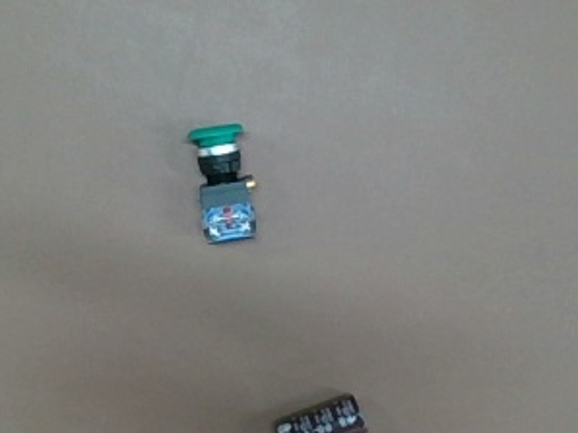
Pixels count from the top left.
(1) Camera distance of the point at (481, 167)? (Unit: cm) Return JSON.
Solution: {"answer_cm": 55.2}
(2) Camera distance of the point at (472, 92)? (Unit: cm) Return JSON.
Solution: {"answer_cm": 54.7}
(3) Camera distance of the point at (379, 311)? (Unit: cm) Return JSON.
Solution: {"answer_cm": 55.5}
(4) Camera distance of the point at (220, 113)? (Unit: cm) Return JSON.
Solution: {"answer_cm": 53.5}
